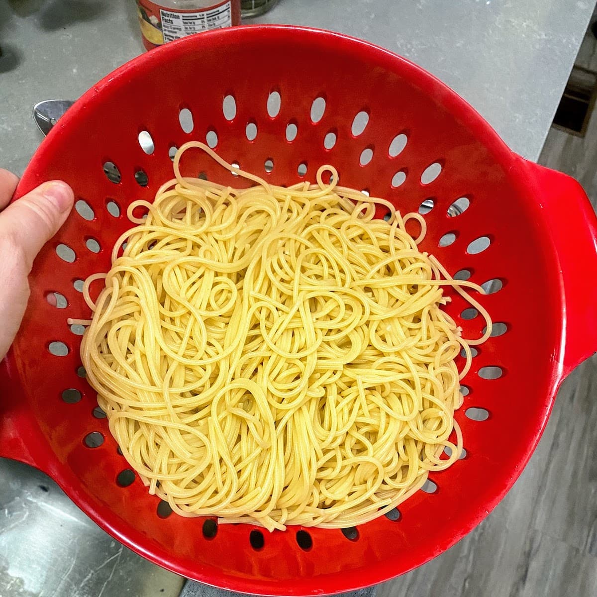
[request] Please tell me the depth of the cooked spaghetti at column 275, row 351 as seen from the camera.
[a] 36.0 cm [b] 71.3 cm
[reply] a
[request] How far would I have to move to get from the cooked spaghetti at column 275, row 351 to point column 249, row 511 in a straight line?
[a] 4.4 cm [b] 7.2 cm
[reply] b
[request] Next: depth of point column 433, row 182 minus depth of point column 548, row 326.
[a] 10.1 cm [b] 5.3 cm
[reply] b
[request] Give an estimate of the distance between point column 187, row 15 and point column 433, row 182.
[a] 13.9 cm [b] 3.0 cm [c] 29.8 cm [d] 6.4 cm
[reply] a
